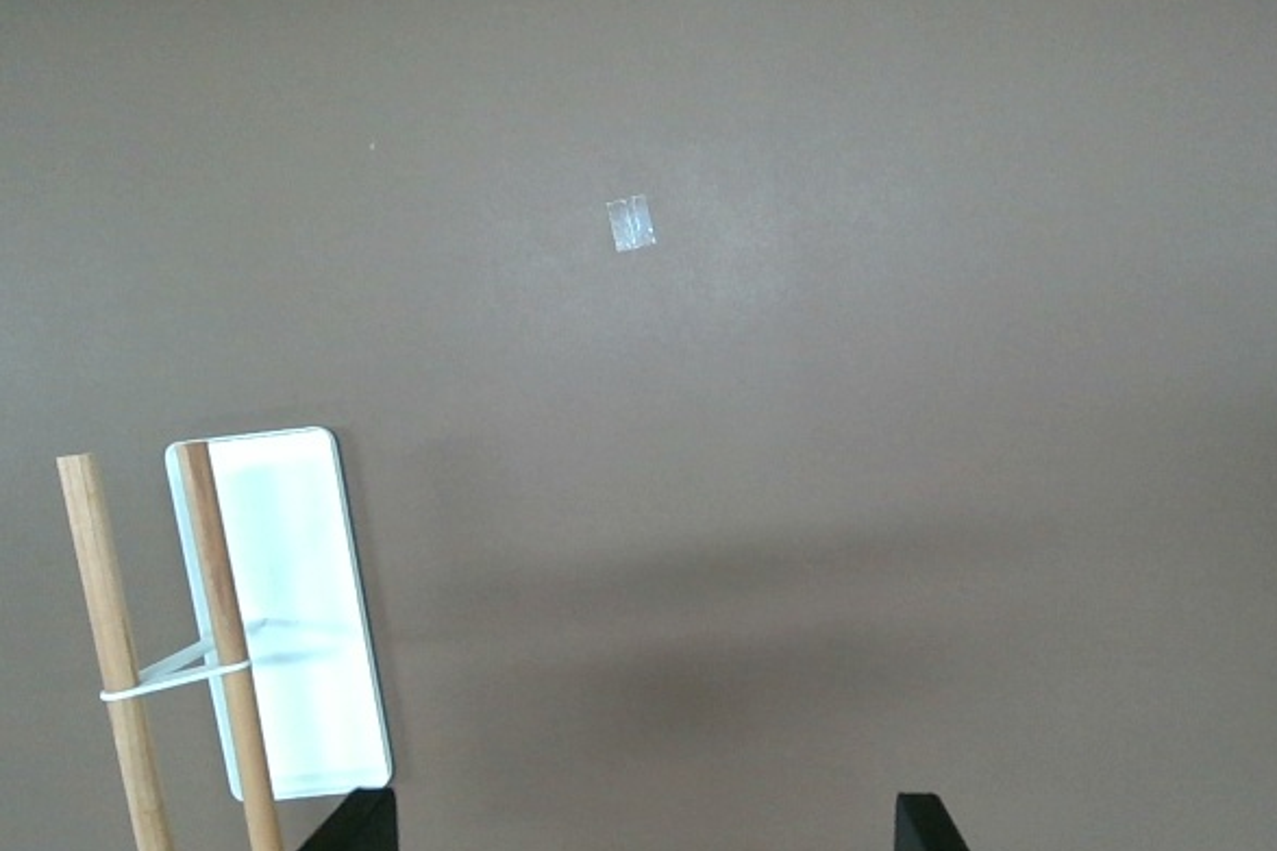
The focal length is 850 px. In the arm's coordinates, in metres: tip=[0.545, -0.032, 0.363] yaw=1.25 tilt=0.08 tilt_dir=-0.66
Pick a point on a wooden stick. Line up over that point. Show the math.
Wooden stick: pixel (83, 497)
Where the gripper would land: (701, 495)
Error right in the picture: about -0.290 m
Error up in the picture: about 0.025 m
Picture right, in the arm's axes = (cos(yaw), sin(yaw)) = (cos(1.25), sin(1.25)) = (0.315, 0.949)
Picture up, in the arm's axes = (-sin(yaw), cos(yaw)) = (-0.949, 0.315)
Move = error right * picture right + error up * picture up = -0.290 * (0.315, 0.949) + 0.025 * (-0.949, 0.315) = (-0.115, -0.267) m
Goal = tip + move = (0.545, -0.032) + (-0.115, -0.267) = (0.430, -0.299) m
Length of the move = sqrt((-0.115)^2 + (-0.267)^2) = 0.291 m
Lined up to begin with (within 0.02 m)? 0.291 >= 0.02, so no
